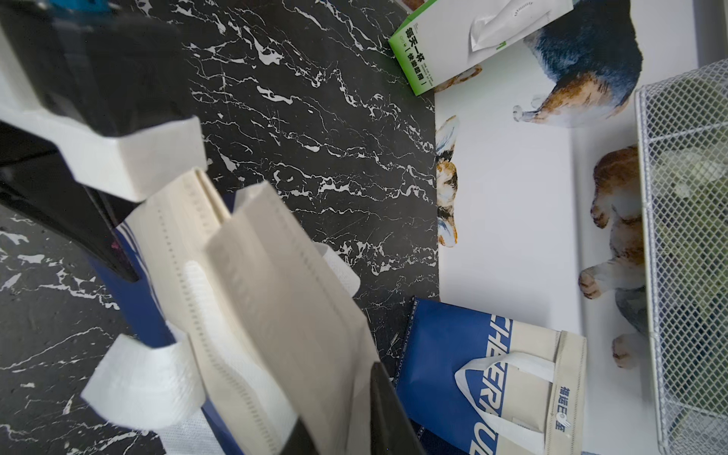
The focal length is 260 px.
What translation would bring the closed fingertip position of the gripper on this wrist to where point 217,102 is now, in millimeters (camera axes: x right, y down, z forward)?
(-167, -198, 217)

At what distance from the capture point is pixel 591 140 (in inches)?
16.58

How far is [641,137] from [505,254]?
268 mm

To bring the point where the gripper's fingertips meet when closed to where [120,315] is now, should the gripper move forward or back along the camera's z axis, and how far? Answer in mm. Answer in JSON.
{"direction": "forward", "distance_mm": 153}

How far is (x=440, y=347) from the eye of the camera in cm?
43.8

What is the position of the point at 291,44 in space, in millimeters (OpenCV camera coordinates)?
(-93, -258, 378)

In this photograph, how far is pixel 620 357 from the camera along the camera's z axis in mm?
390

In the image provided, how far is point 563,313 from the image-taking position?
44.2cm

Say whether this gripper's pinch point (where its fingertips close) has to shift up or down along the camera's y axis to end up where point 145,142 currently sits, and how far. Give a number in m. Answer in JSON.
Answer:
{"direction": "up", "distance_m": 0.076}

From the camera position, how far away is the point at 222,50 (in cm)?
31.8

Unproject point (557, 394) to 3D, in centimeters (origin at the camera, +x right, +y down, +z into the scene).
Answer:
(27.6, 20.5, 34.3)

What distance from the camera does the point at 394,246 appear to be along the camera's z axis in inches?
19.53

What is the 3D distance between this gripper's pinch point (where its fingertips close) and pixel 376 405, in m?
0.023

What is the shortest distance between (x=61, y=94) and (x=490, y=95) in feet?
2.127

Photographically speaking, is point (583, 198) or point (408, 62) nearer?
point (583, 198)

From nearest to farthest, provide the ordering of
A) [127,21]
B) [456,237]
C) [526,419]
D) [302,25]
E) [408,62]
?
[127,21] → [526,419] → [302,25] → [408,62] → [456,237]

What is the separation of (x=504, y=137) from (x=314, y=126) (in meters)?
0.392

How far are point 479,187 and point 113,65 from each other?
0.598 meters

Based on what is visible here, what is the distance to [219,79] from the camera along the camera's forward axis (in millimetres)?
315

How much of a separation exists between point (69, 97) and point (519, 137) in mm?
608

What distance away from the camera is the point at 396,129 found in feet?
1.695

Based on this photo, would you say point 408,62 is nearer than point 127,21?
No

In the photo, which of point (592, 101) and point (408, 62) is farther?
point (408, 62)

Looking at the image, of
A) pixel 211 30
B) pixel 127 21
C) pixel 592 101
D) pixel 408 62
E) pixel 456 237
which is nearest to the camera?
pixel 127 21

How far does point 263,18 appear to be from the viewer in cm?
35.3

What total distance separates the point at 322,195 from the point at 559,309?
0.452m

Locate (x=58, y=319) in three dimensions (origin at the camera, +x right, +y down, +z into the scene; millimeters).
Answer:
(-260, 73, 224)
